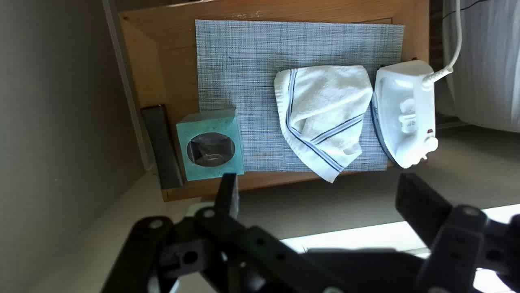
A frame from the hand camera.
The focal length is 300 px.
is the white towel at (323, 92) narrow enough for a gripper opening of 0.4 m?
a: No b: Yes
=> b: Yes
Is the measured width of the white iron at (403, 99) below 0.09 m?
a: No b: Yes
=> a: No
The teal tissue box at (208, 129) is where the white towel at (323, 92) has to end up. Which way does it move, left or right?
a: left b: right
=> a: left
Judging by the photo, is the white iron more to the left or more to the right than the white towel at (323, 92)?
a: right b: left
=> a: right
